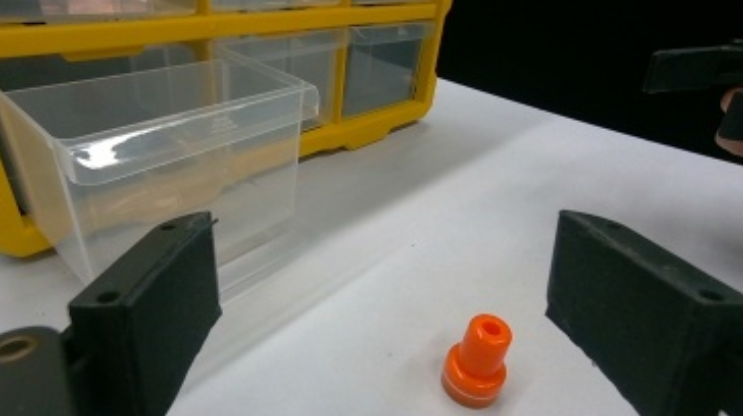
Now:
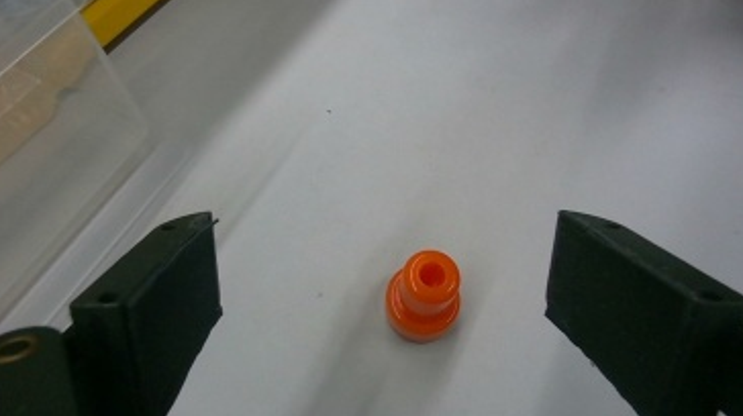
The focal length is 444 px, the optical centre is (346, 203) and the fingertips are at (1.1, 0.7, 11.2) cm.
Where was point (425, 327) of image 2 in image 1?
[478, 388]
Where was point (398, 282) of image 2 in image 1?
[458, 347]
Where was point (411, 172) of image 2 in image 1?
[469, 294]
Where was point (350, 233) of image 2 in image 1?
[418, 321]
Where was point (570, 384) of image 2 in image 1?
out of view
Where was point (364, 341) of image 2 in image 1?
[423, 397]
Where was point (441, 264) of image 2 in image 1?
[498, 323]
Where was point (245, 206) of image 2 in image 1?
[340, 285]
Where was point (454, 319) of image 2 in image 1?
[501, 387]
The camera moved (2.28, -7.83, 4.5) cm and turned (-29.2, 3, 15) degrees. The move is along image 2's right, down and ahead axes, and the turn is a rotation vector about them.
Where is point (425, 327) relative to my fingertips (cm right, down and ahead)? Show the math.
Match in image 1: (478, 388)
Lens distortion: small
Without the rotation = (478, 388) rotated by (29.2, -3, -15) degrees = (458, 119)
Parallax in y = 119 - 327 = -208 px
Pixels from centre = 119 - 203 = -84 px
Depth = (focal length * move down - pixels from centre * move ahead) / parallax = (444 * (-7.83) - (-84) * 4.5) / (-208) = (-3476.52 - (-378)) / (-208) = -3098.52 / (-208) = 14.9 cm
Right of the camera = (x - centre x) * depth / focal length = (425 - 346) * 14.9 / 444 = 2.7 cm
Down from the camera = (y - centre y) * depth / focal length = (327 - 203) * 14.9 / 444 = 4.2 cm
From the fingertips = (right, down, depth) - fingertips = (2.7, 4.2, 14.9) - (1.1, 0.7, 11.2) = (1.6, 3.5, 3.7) cm
Would the fingertips close on that exact spot? no
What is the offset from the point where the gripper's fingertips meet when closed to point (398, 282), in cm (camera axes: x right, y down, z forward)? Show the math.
Match in image 1: (458, 347)
Lens distortion: small
Without the rotation = (458, 347) rotated by (29.2, -3, -15) degrees = (435, 87)
Parallax in y = 87 - 282 = -195 px
Pixels from centre = 87 - 203 = -116 px
Depth = (focal length * move down - pixels from centre * move ahead) / parallax = (444 * (-7.83) - (-116) * 4.5) / (-195) = (-3476.52 - (-522)) / (-195) = -2954.52 / (-195) = 15.2 cm
Right of the camera = (x - centre x) * depth / focal length = (398 - 346) * 15.2 / 444 = 1.8 cm
Down from the camera = (y - centre y) * depth / focal length = (282 - 203) * 15.2 / 444 = 2.7 cm
From the fingertips = (right, down, depth) - fingertips = (1.8, 2.7, 15.2) - (1.1, 0.7, 11.2) = (0.7, 2.0, 4.0) cm
Would the fingertips close on that exact spot? no
